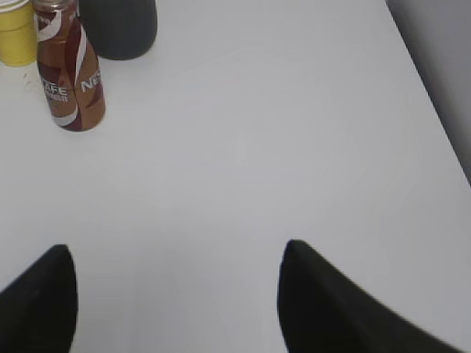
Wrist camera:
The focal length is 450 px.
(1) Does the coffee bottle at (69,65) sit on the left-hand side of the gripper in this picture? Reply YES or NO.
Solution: YES
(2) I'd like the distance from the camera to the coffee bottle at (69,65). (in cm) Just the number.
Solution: 40
